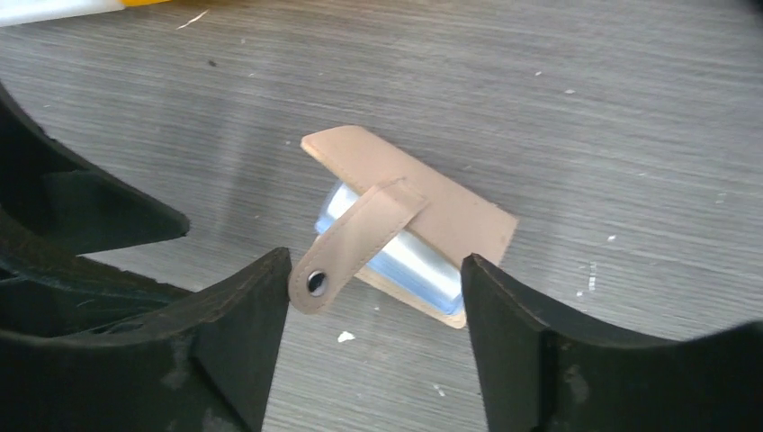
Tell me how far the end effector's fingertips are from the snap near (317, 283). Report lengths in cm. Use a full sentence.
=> The distance separating the snap near (317, 283) from the fingertips is 2.5 cm.
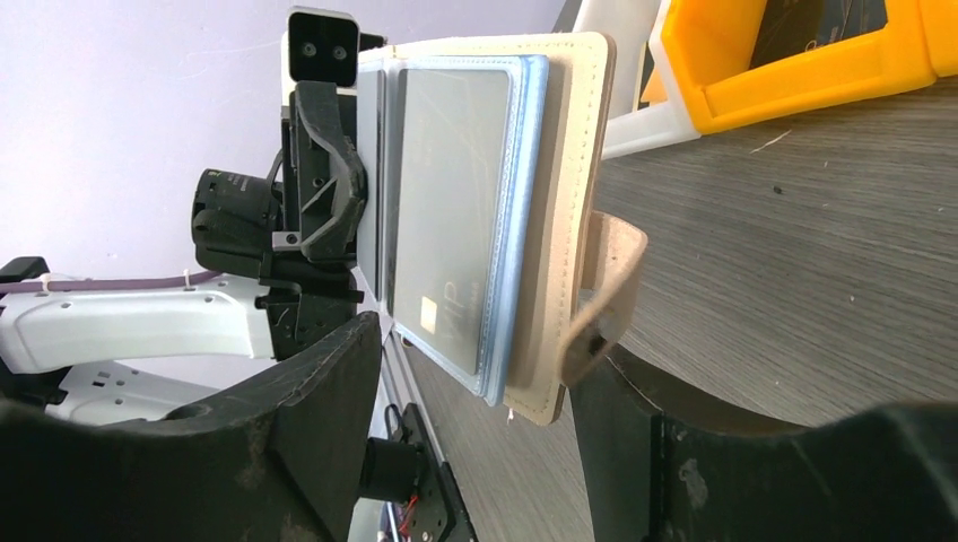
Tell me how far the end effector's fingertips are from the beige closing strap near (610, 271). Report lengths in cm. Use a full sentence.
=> The distance separating the beige closing strap near (610, 271) from the fingertips is 5.8 cm.
